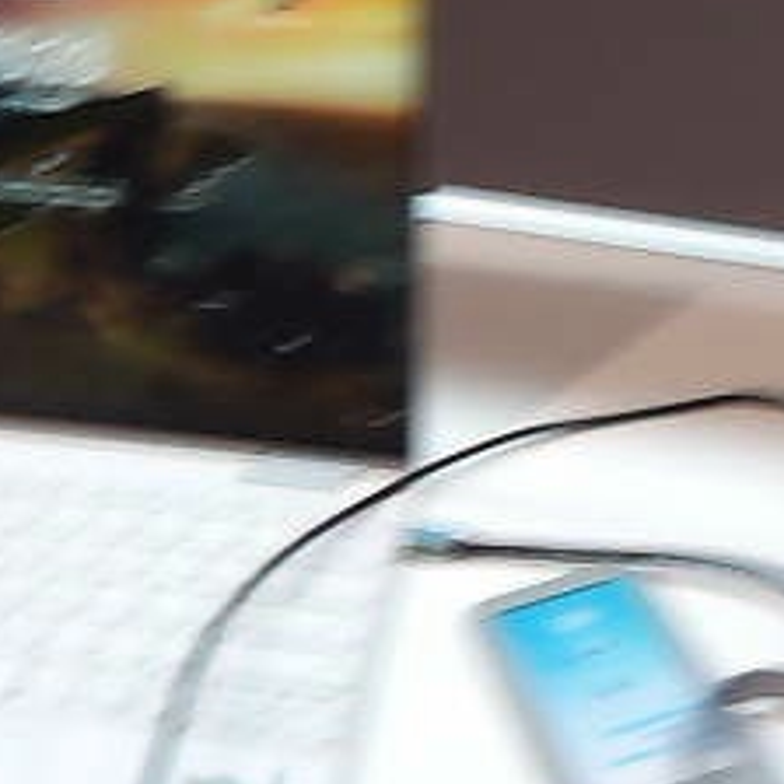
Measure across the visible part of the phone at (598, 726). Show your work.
True span ≈ 5.9 cm
Endpoints: (544, 754), (701, 676)
Apparent span = √((701 − 544)² + (754 − 676)²) = 175 px
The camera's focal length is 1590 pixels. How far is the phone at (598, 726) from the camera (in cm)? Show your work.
Distance = focal length × true span / apparent span = 1590 × 5.9 / 175 = 53.6 cm
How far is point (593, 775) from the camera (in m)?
0.490
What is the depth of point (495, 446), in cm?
62.6
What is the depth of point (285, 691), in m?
0.522
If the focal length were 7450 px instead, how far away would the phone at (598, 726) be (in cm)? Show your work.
Distance = focal length × true span / apparent span = 7450 × 5.9 / 175 = 251.2 cm
